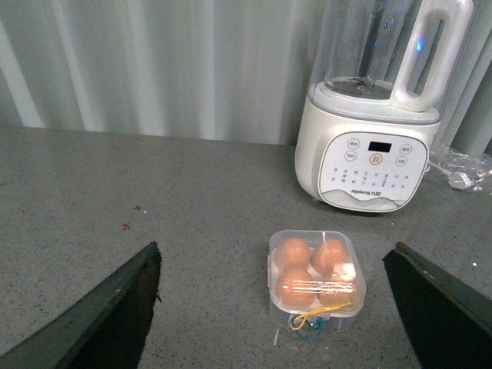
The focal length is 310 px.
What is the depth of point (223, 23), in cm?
60.1
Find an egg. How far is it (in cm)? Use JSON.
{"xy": [296, 284], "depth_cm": 31.0}
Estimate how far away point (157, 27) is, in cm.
61.2
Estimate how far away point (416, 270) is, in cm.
8.4
